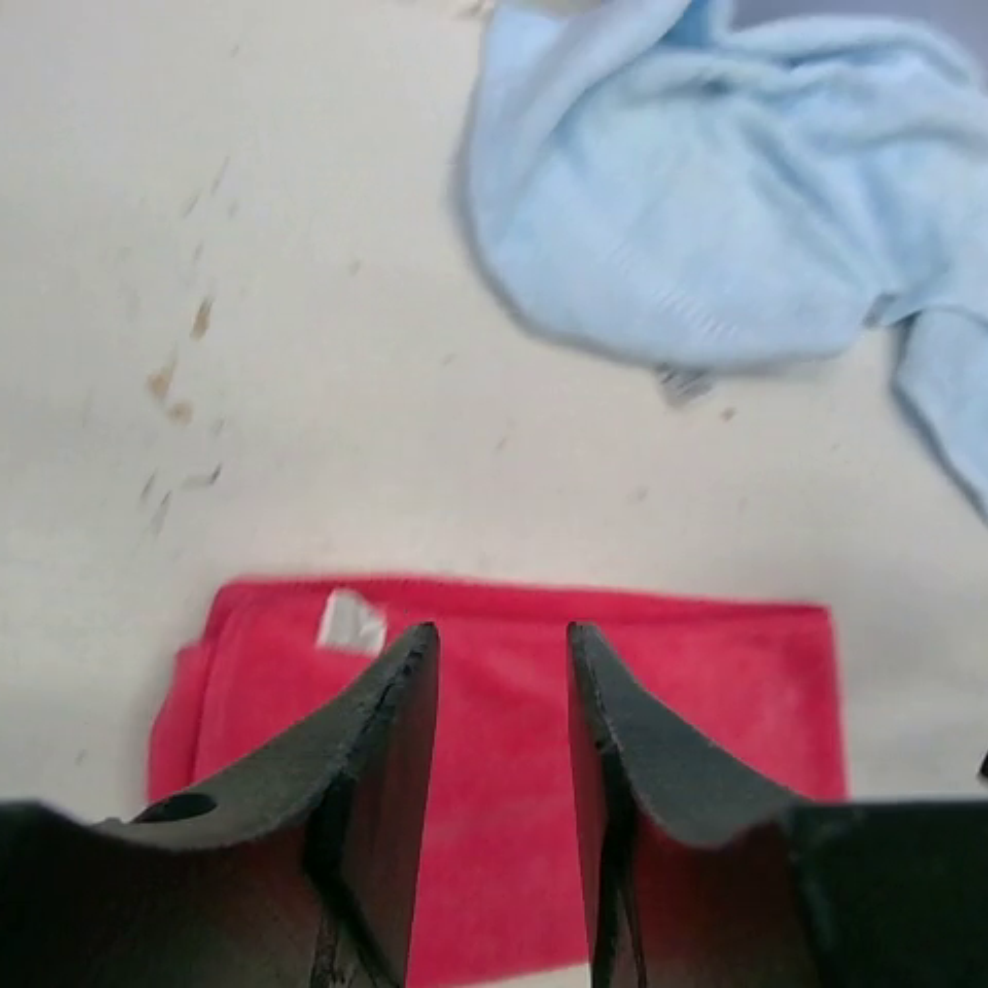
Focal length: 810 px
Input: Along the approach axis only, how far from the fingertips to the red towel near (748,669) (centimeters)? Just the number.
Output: 11.6
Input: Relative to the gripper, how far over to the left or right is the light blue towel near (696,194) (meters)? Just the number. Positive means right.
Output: 0.090
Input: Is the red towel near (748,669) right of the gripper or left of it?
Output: right
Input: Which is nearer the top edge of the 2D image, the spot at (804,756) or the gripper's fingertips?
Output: The gripper's fingertips.
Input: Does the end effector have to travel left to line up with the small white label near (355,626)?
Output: Yep.
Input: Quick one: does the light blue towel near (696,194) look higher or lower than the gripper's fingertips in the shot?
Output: Higher.
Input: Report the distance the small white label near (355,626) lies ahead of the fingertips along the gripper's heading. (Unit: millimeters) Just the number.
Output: 89
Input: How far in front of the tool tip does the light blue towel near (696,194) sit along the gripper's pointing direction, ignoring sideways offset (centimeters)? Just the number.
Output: 32.7
